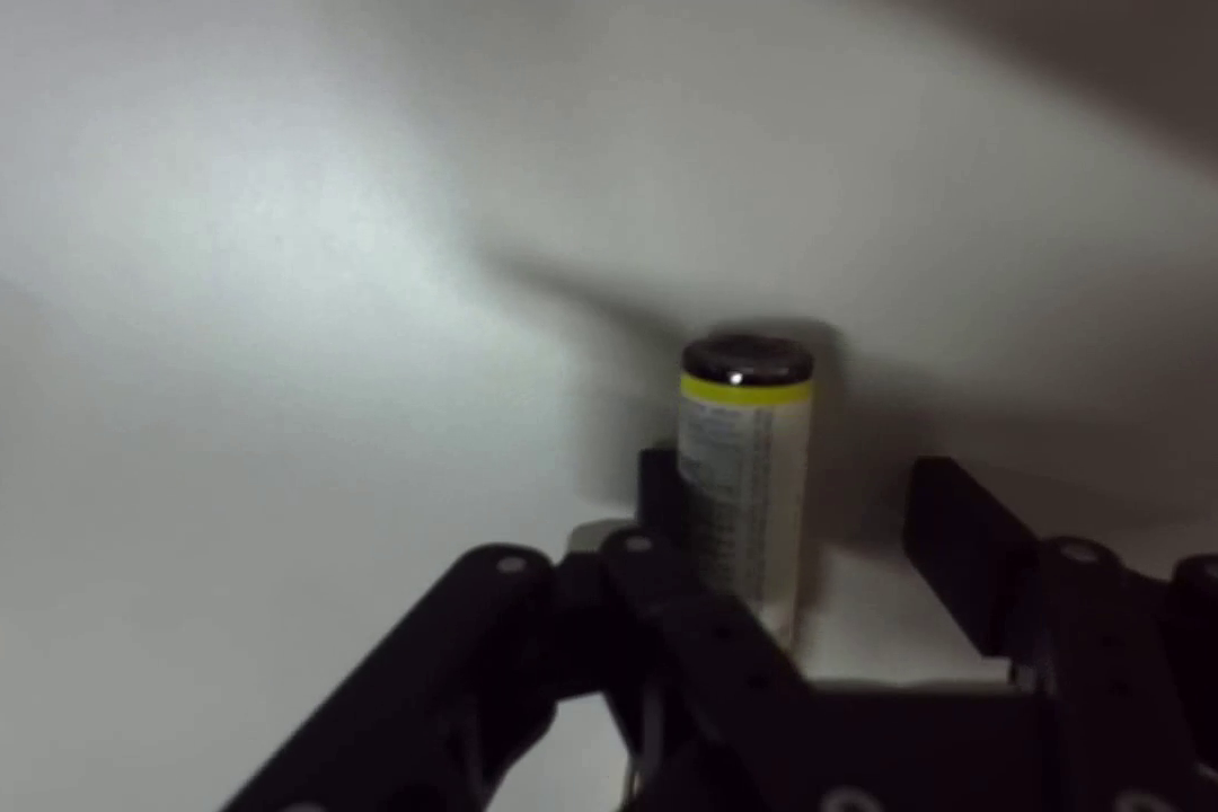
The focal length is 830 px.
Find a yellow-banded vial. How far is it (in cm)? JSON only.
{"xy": [744, 484], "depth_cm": 14.7}
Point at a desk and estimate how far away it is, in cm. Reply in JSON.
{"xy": [204, 451], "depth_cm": 17.7}
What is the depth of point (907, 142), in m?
0.15
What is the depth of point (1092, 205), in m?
0.15
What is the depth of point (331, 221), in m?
0.16
